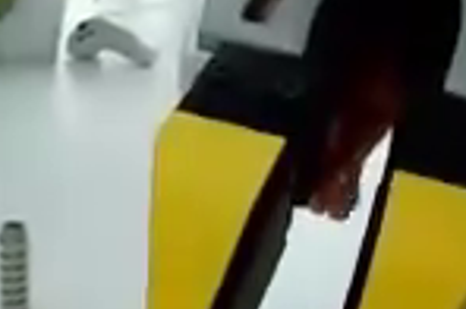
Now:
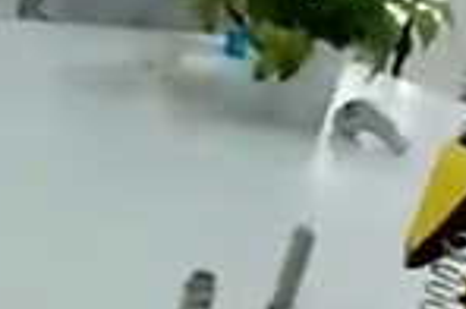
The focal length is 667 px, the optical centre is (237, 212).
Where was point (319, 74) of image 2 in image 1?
[39, 1]
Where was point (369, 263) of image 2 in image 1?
[124, 217]
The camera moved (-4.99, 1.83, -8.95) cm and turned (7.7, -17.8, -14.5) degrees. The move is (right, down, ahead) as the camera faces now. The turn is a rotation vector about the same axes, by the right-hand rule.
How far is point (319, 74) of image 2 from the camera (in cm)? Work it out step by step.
Same point in image 1: (39, 1)
Lens distortion: too large to triangulate
Depth by eye ≈ 91.3 cm
